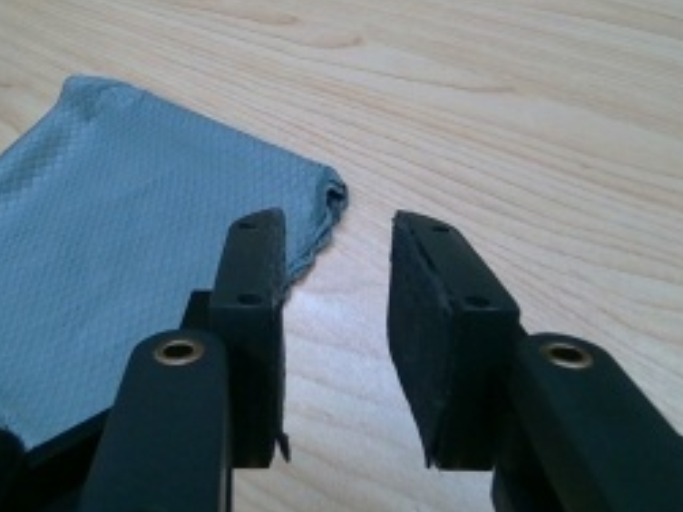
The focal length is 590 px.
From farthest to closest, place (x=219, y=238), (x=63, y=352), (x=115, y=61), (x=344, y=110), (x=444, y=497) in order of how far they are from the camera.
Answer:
(x=115, y=61) > (x=344, y=110) > (x=219, y=238) > (x=63, y=352) > (x=444, y=497)

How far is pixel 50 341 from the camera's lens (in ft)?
0.545

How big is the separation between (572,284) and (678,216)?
0.043m

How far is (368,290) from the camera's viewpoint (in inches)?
6.93

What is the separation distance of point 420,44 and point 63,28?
6.53 inches

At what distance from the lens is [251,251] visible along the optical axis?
0.277 ft

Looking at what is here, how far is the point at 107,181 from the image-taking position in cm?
20.4

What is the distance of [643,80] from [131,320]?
0.197 m

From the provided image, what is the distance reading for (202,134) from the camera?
0.209 m

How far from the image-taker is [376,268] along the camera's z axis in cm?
18.0

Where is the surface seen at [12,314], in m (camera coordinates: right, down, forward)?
(-0.100, 0.018, 0.172)

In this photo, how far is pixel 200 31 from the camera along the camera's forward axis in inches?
10.10

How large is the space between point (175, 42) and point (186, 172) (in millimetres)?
83

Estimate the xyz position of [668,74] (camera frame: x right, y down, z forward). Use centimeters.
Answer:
(11.8, -6.6, 22.3)

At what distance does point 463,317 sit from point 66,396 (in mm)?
127

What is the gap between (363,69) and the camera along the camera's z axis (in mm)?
235

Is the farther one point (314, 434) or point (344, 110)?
point (344, 110)

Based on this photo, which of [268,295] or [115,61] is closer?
[268,295]

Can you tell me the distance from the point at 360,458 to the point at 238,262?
0.280 feet

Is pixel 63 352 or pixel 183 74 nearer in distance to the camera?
pixel 63 352

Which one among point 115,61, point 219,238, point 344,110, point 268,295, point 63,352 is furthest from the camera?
point 115,61

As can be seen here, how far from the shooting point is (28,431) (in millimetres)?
149

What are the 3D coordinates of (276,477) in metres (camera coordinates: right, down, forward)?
(-0.016, 0.055, 0.146)
